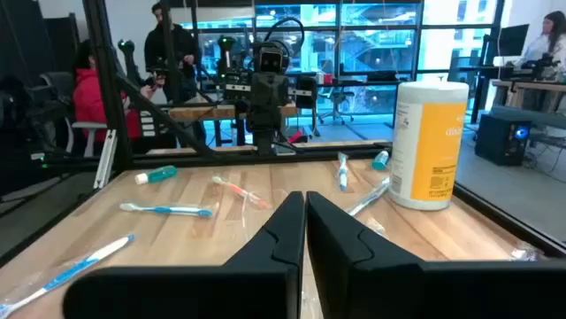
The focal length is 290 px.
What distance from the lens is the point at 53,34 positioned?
3.044m

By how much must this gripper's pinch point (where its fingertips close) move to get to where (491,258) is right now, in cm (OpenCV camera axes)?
(26.4, 11.3, 26.4)

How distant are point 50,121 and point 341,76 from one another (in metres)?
4.364

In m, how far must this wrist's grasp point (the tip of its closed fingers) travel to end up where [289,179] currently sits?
0.543

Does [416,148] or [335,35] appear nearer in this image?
[416,148]

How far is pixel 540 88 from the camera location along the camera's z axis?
9.227ft

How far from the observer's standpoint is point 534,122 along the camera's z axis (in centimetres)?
275.1

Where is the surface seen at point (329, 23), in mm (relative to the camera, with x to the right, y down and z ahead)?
(756, -2099, 4510)

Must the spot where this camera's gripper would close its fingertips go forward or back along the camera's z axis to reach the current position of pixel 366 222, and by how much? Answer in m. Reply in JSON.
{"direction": "forward", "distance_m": 0.357}

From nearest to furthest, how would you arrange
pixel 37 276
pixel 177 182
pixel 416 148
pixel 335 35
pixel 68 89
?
pixel 37 276 < pixel 416 148 < pixel 177 182 < pixel 68 89 < pixel 335 35

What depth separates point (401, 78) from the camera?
4601 millimetres

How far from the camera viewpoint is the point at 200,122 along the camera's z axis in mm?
1784

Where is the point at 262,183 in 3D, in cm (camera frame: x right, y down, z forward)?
(-4.2, 5.8, 63.3)

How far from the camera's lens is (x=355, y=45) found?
15.123 feet

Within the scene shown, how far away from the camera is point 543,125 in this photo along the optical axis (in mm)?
2813

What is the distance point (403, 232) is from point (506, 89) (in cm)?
398.9

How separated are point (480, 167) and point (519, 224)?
2.957 m

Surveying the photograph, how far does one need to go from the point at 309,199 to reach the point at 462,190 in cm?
54.5

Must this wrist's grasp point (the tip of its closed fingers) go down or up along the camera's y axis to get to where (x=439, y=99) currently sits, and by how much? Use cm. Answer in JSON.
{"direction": "up", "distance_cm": 10.3}

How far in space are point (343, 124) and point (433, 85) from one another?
168.17 inches

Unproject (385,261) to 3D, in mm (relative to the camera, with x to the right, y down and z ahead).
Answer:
(21, 21, 59)

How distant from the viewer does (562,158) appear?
2.703 metres

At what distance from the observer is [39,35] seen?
9.348 ft

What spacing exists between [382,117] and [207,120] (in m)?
3.701

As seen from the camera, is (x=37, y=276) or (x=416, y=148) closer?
(x=37, y=276)

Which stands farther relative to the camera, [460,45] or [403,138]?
[460,45]

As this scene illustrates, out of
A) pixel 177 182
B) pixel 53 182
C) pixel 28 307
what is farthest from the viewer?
pixel 53 182
